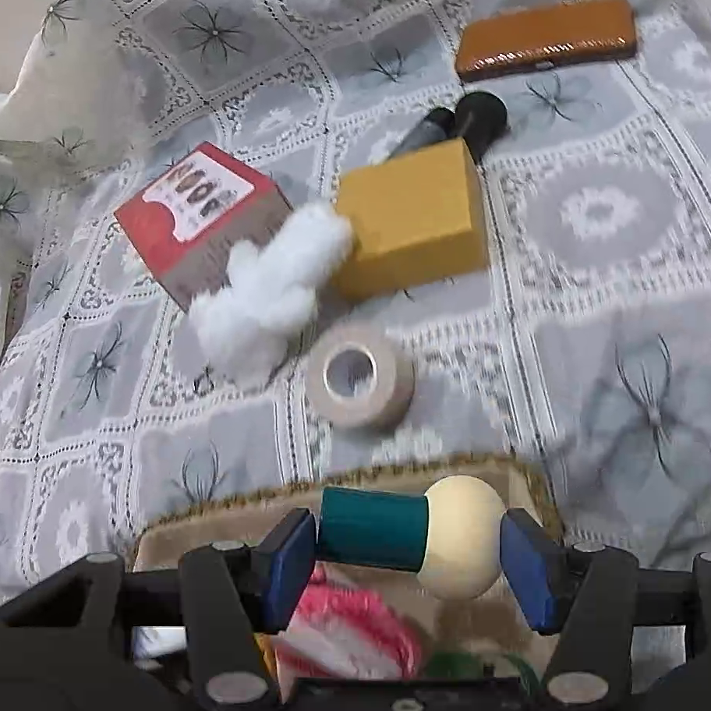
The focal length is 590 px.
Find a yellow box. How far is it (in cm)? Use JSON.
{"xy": [415, 209], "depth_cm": 30.4}
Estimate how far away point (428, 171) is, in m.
0.316
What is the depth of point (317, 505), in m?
0.266
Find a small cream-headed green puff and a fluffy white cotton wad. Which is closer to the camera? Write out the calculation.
Small cream-headed green puff: at (463, 507), depth ≈ 14.4 cm
Fluffy white cotton wad: at (242, 325), depth ≈ 30.0 cm
Compare the depths: 14.4 < 30.0
Closer to the camera: small cream-headed green puff
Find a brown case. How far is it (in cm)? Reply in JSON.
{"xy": [588, 29], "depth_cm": 37.5}
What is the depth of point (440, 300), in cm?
29.8
